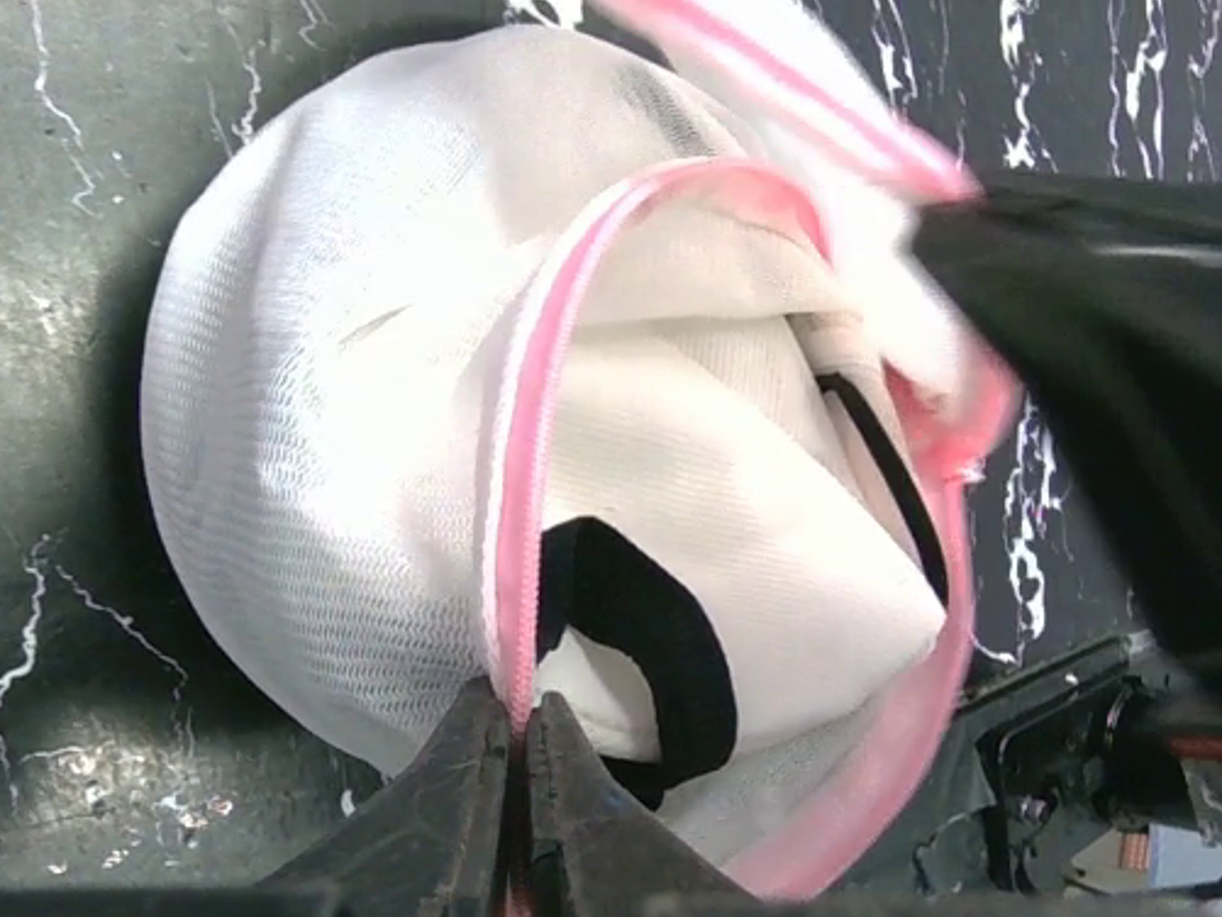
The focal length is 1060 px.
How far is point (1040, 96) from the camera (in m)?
0.44
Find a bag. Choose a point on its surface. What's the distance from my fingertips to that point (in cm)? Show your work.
Where the fingertips would meet: pixel (515, 711), depth ≈ 14.9 cm
Bag: pixel (647, 423), depth ≈ 19.2 cm
Forward = object depth − fingertip depth = 19.2 − 14.9 = 4.3 cm
Right of the fingertips ≈ 2.3 cm
Down from the fingertips ≈ -4.7 cm
Distance = √(forward² + right² + down²) = √(4.3² + 2.3² + (-4.7)²) = 6.8 cm
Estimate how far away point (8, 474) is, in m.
0.21
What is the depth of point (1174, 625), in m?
0.15
